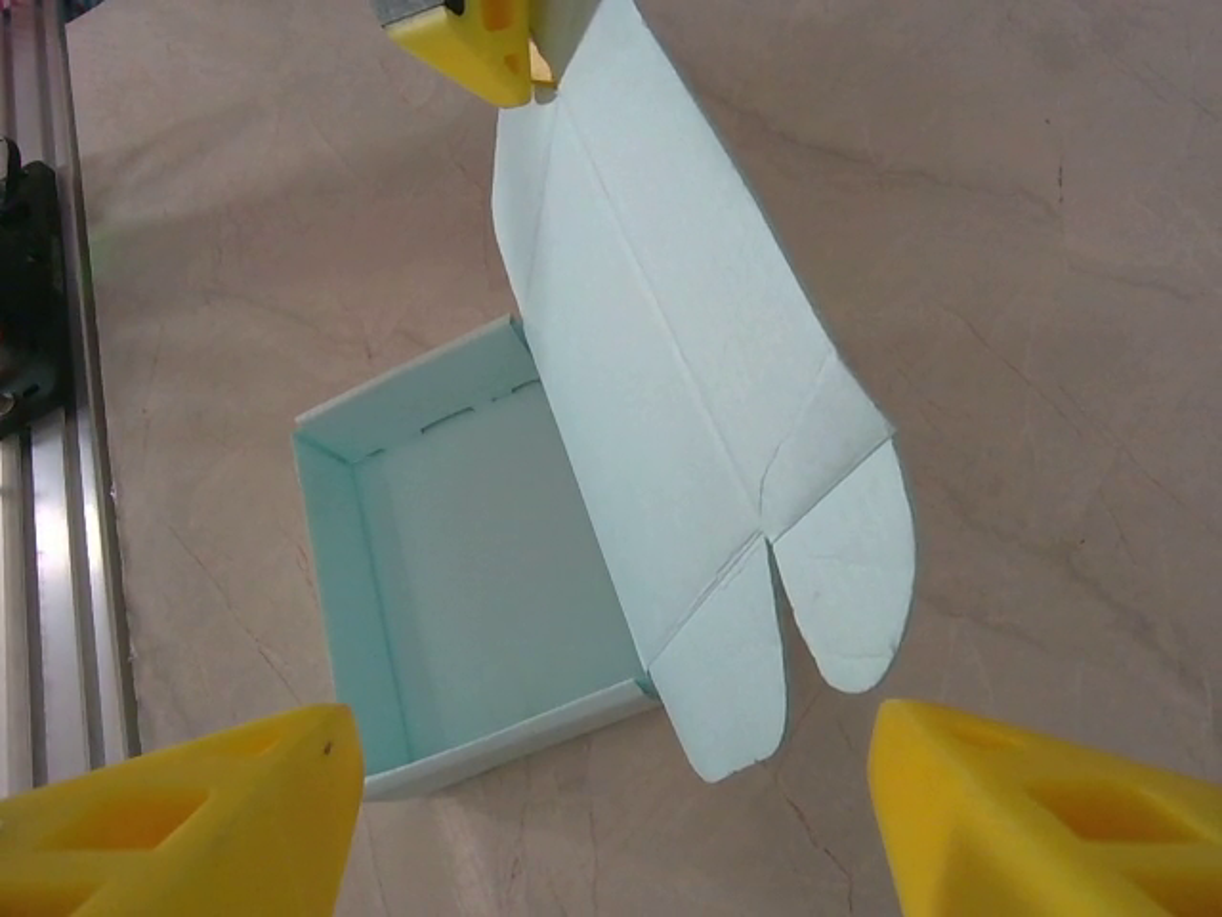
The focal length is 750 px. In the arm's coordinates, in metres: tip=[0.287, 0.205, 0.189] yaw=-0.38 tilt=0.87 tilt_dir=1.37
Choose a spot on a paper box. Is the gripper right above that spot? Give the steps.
Paper box: pixel (715, 449)
Spot straight below the gripper: (709, 759)
Gap right in the picture ~ 0.011 m
Gap up in the picture ~ 0.062 m
Picture right, in the arm's axes = (cos(yaw), sin(yaw)) = (cos(-0.38), sin(-0.38)) = (0.929, -0.371)
Picture up, in the arm's axes = (-sin(yaw), cos(yaw)) = (0.371, 0.929)
Move = gap right * picture right + gap up * picture up = 0.011 * (0.929, -0.371) + 0.062 * (0.371, 0.929) = (0.033, 0.054) m
Target = tip + move = (0.287, 0.205) + (0.033, 0.054) = (0.320, 0.259) m
Distance to move = sqrt(0.033**2 + 0.054**2) = 0.063 m
Lined up (within 0.02 m)? 0.063 >= 0.02, so no
